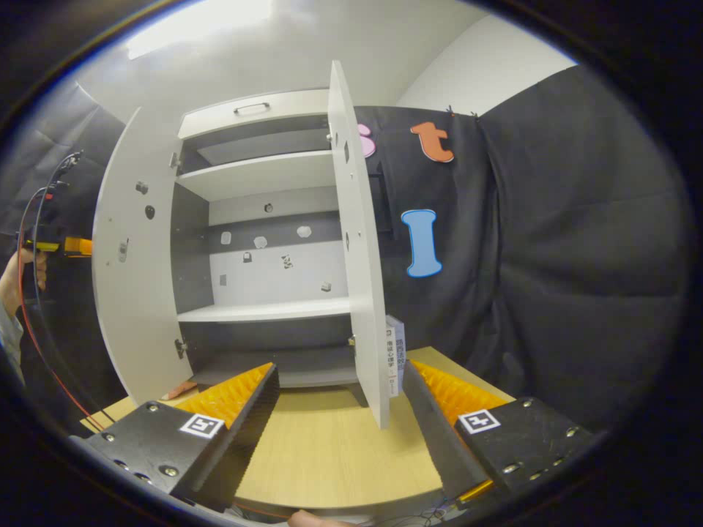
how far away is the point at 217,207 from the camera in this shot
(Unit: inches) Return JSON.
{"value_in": 29.7}
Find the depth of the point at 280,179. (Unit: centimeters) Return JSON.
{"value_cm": 67.1}
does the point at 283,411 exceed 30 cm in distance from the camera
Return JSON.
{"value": true}
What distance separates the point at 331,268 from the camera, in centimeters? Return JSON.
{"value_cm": 80.9}
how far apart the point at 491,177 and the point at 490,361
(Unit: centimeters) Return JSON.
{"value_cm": 99.8}
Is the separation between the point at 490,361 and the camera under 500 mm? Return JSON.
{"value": false}
